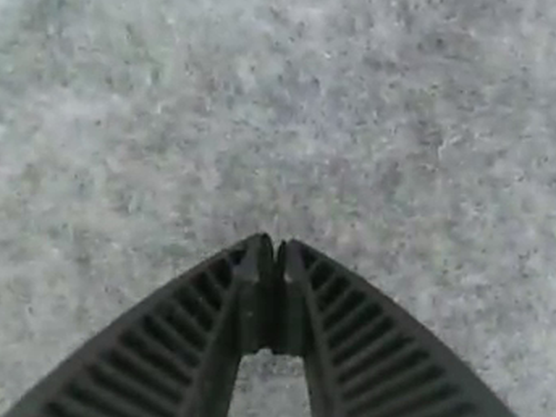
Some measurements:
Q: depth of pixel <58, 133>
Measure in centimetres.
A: 13.7 centimetres
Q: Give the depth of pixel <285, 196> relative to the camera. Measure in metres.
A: 0.142 metres
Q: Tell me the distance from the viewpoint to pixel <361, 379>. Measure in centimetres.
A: 9.8 centimetres
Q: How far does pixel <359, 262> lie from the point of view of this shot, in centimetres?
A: 14.5 centimetres
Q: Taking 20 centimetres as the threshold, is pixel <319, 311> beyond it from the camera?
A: No
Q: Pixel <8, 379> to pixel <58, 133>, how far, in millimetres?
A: 45 millimetres
